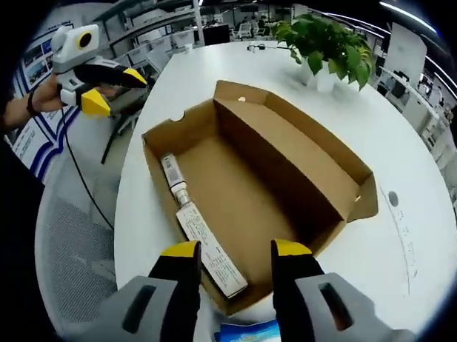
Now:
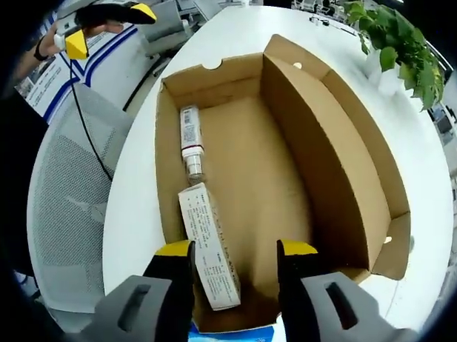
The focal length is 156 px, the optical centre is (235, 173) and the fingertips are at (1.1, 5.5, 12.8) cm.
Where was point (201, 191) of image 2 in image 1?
[193, 207]
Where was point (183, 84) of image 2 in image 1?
[158, 137]
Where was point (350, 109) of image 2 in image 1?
[293, 118]
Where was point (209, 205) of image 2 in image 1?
[200, 216]
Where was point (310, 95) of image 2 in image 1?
[255, 121]
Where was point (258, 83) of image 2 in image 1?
[215, 123]
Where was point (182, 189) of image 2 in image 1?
[178, 211]
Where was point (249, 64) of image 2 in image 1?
[205, 110]
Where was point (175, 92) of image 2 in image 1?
[154, 144]
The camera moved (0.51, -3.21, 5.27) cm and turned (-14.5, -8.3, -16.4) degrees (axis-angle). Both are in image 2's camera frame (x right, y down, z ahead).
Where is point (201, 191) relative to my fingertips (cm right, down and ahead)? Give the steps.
Match in image 1: (193, 207)
Lens distortion: small
With the camera's turn undone = (193, 207) rotated by (14.5, 8.3, 16.4) degrees = (215, 158)
Shift in y = 158 - 191 = -33 px
Pixels from centre = 158 - 173 = -15 px
Depth = (focal length * move down - pixels from centre * move ahead) / shift = (156 * (-3.21) - (-15) * 5.27) / (-33) = (-500.76 - (-79.05)) / (-33) = -421.71 / (-33) = 12.8 cm
Right of the camera = (x - centre x) * depth / focal length = (201 - 235) * 12.8 / 156 = -2.8 cm
Down from the camera = (y - centre y) * depth / focal length = (191 - 173) * 12.8 / 156 = 1.5 cm
Offset = (right, down, depth) - fingertips = (-2.8, 1.5, 12.8) - (1.1, 5.5, 12.8) = (-3.9, -4.0, 0.0) cm
Between the fingers? no
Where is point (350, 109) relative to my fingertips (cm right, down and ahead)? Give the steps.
Match in image 1: (293, 118)
Lens distortion: too large to triangulate
Depth by eye ~ 20.0 cm
Right of the camera ~ 20.0 cm
Down from the camera ~ -11.2 cm
Offset = (right, down, depth) - fingertips = (20.0, -11.2, 20.0) - (1.1, 5.5, 12.8) = (18.9, -16.7, 7.2) cm
Between the fingers? no
